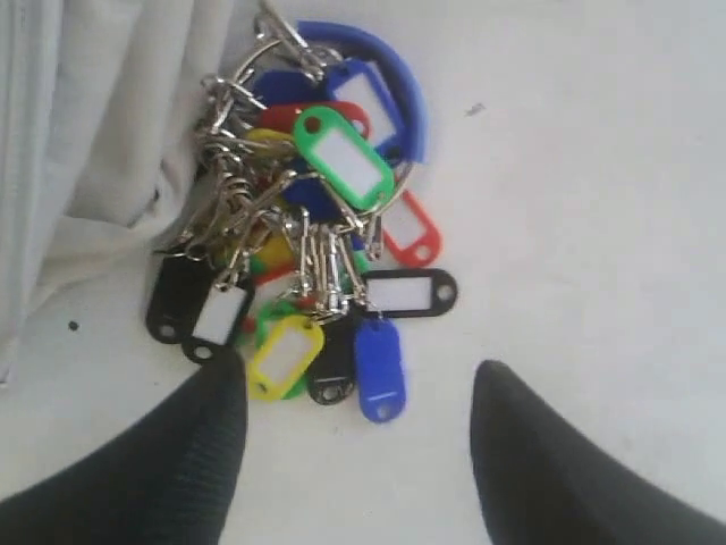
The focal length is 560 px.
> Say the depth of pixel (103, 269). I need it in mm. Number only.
231
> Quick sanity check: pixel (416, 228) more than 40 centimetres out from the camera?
no
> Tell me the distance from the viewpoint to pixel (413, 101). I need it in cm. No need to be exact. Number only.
23
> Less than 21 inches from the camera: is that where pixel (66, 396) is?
yes
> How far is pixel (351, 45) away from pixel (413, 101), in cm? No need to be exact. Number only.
3
